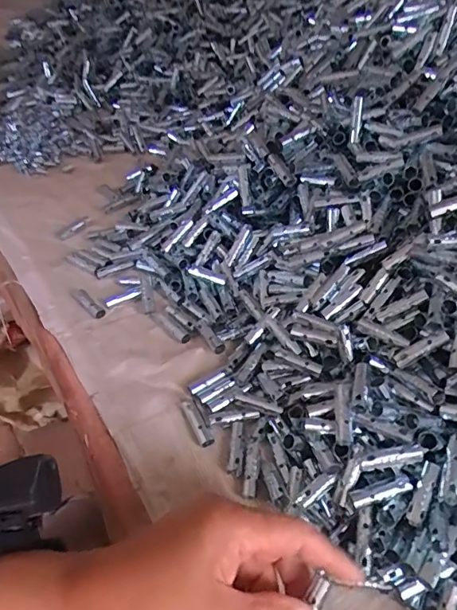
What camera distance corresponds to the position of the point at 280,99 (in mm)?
525

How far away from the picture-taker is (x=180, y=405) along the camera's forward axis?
1.228ft

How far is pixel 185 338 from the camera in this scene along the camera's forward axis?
418 mm

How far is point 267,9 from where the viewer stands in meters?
0.762

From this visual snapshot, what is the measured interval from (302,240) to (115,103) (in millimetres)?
421

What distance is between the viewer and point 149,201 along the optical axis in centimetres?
51.9

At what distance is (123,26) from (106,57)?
64 mm

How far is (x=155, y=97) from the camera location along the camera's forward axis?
2.223ft

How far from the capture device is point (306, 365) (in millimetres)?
363

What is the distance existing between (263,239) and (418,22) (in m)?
0.238

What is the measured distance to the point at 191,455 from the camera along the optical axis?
13.83 inches

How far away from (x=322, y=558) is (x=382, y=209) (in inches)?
10.63

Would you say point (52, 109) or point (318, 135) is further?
point (52, 109)

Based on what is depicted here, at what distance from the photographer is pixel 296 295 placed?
0.410 meters

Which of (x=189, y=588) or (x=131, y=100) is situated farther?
(x=131, y=100)

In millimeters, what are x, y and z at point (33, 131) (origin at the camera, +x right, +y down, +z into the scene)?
(-253, -225, 618)

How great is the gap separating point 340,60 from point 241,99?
0.157 metres

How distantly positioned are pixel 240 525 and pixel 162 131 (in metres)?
0.540

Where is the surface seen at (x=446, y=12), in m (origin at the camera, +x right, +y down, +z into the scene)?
(0.189, -0.253, 0.412)

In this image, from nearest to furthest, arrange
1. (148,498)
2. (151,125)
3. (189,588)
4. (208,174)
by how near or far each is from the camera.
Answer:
(189,588), (148,498), (208,174), (151,125)

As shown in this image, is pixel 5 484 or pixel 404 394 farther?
pixel 404 394

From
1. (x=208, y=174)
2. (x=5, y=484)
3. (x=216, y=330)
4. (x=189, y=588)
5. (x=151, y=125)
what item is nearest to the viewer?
(x=189, y=588)

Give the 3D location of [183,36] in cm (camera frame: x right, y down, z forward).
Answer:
(-6.9, -41.0, 72.6)
